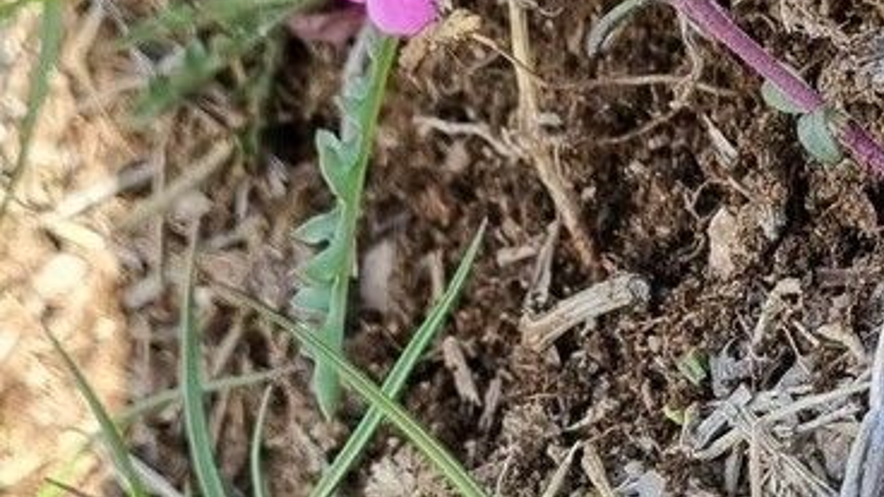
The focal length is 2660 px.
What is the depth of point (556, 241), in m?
0.18
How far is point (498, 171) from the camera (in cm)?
18.4
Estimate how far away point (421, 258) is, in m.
0.19
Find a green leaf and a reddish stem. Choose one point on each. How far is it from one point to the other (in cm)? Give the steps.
Green leaf: pixel (344, 210), depth: about 17.9 cm
Reddish stem: pixel (745, 51), depth: about 15.9 cm
Offset across the image: about 2.8 cm
Depth offset = 17.9 - 15.9 = 2.0 cm
Distance = sqrt(offset across the image^2 + depth offset^2) = sqrt(2.8^2 + 2.0^2) = 3.4 cm
